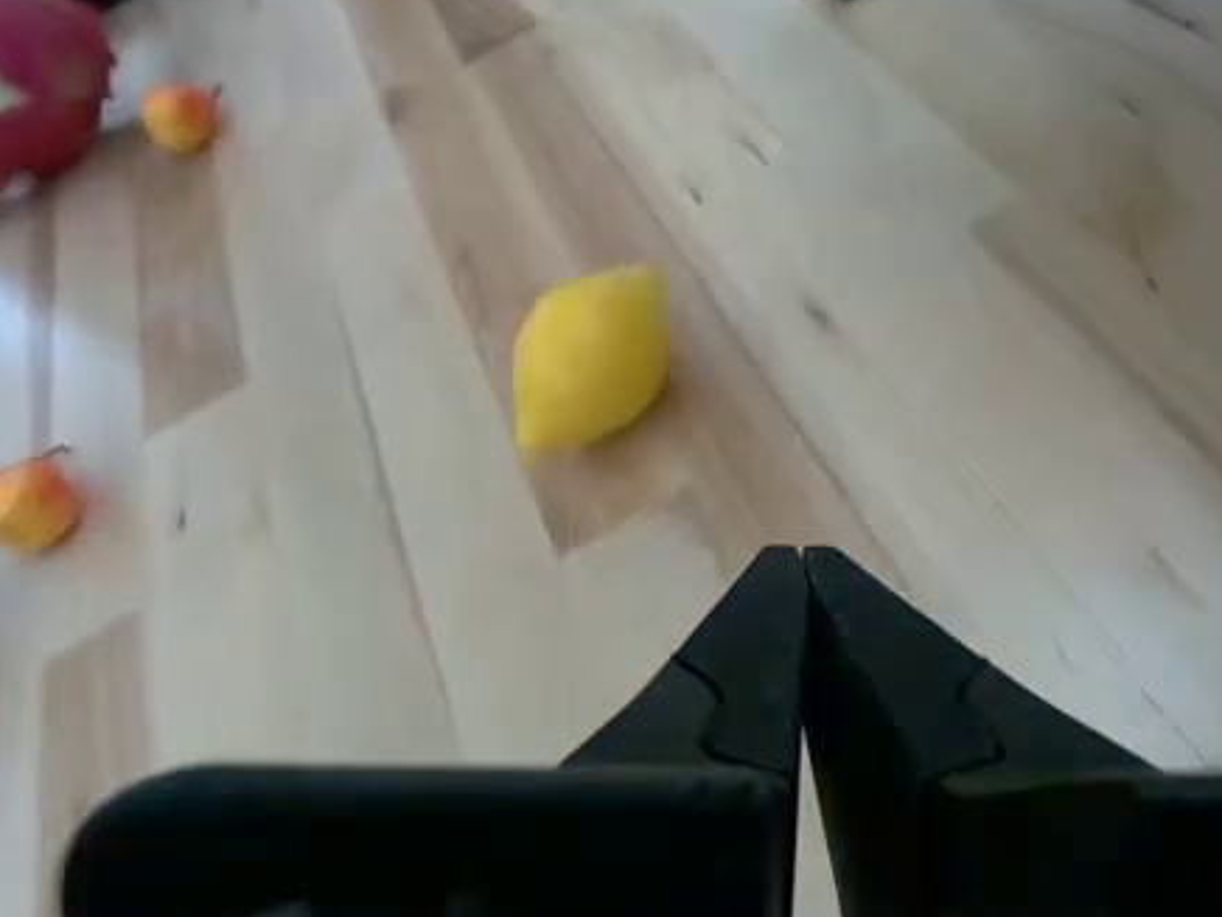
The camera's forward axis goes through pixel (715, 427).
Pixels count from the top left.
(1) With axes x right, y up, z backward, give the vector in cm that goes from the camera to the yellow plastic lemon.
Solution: [-3.5, 2.4, -25.4]
